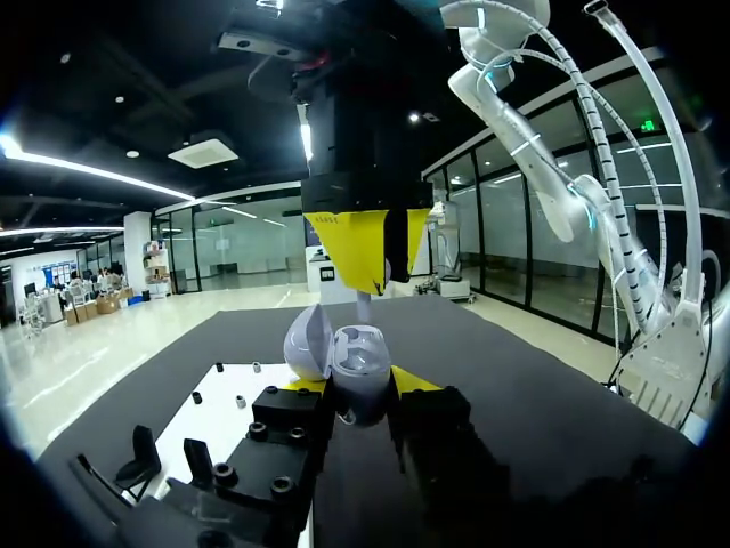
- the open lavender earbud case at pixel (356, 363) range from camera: 10 cm
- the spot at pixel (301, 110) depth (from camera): 228 cm
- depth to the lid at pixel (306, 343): 10 cm
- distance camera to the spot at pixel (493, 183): 285 cm
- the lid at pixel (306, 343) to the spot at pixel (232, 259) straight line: 547 cm
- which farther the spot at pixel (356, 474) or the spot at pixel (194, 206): the spot at pixel (194, 206)
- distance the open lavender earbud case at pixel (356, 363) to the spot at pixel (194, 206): 630 cm
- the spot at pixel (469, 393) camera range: 23 cm
